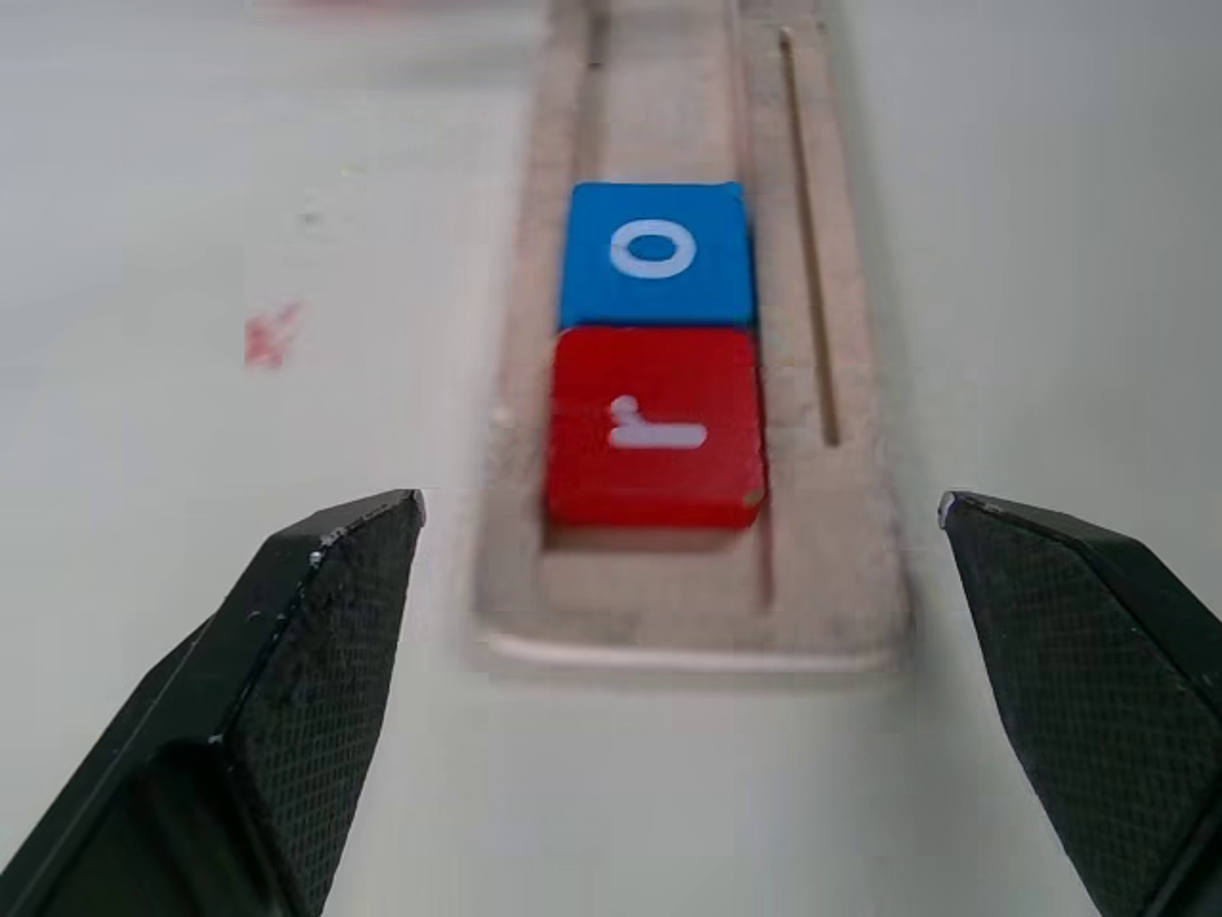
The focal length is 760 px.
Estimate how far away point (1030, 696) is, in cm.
8.1
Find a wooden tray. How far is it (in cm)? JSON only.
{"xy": [841, 554], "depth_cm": 10.6}
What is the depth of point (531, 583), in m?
0.105
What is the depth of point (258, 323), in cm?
12.9
